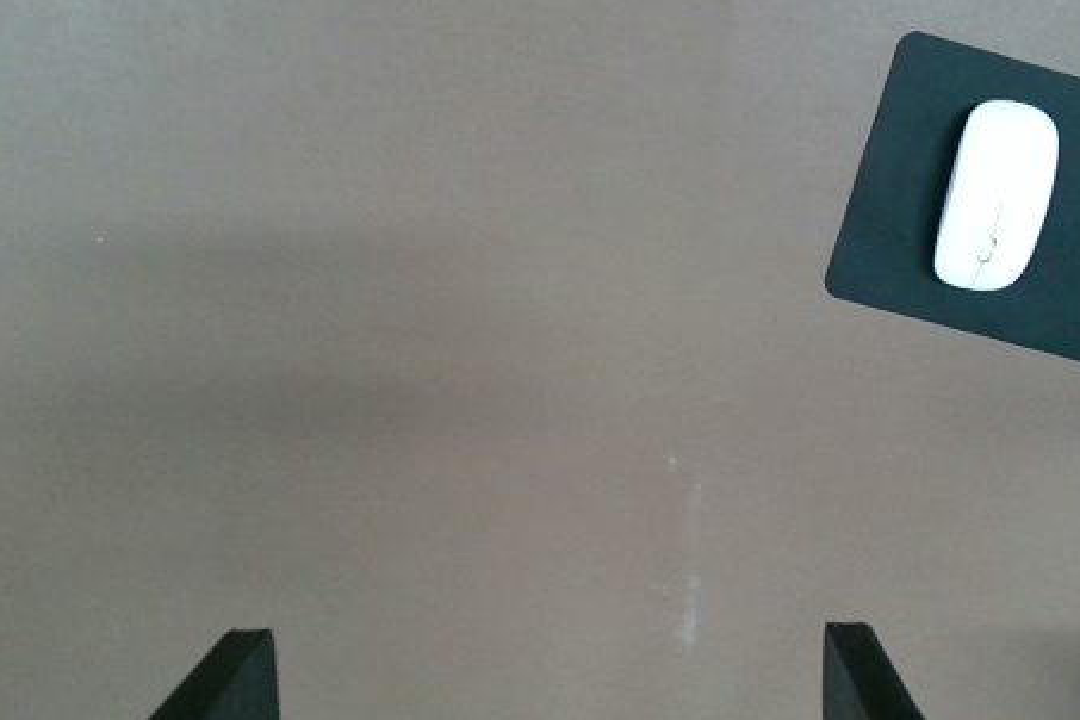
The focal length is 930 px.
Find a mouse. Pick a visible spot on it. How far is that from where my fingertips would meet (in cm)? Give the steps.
Where the fingertips would meet: at (555, 643), depth ≈ 16.4 cm
Mouse: at (1012, 141), depth ≈ 52.1 cm
Forward = object depth - fingertip depth = 52.1 - 16.4 = 35.7 cm
Right of the fingertips ≈ 23.6 cm
Down from the fingertips ≈ -14.8 cm
Total distance = √(forward² + right² + down²) = √(35.7² + 23.6² + (-14.8)²) = 45.3 cm
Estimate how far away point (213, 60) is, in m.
0.530
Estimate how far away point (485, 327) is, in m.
0.568
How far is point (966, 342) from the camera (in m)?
0.574
